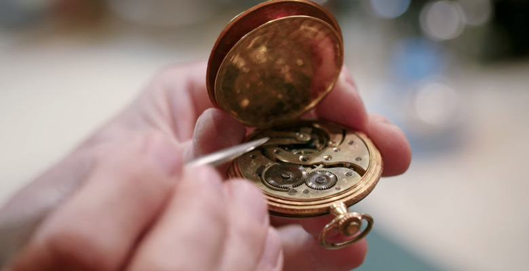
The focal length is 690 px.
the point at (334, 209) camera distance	19.3 cm
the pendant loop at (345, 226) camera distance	19.0 cm
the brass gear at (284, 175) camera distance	20.9 cm
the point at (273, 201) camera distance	19.5 cm
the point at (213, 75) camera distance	20.9 cm
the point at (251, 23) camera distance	20.1 cm
